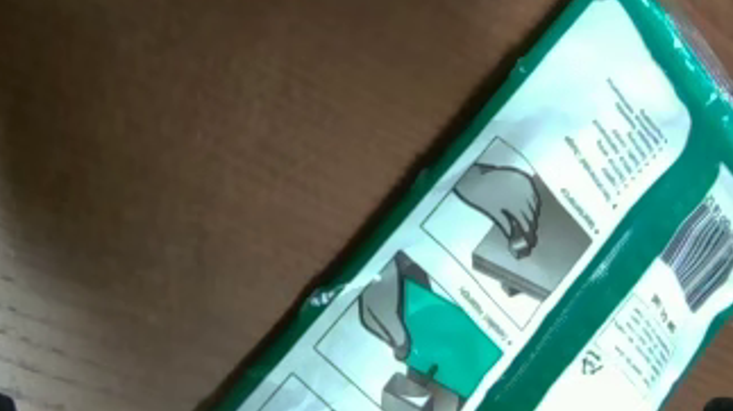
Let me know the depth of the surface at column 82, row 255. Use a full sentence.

The camera sees the surface at column 82, row 255 at a depth of 19.6 centimeters.

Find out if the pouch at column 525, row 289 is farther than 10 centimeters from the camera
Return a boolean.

true

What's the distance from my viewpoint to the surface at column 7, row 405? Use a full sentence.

The surface at column 7, row 405 lies at roughly 9.3 centimeters from the camera.

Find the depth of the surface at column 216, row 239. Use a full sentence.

The surface at column 216, row 239 lies at roughly 20.9 centimeters from the camera.

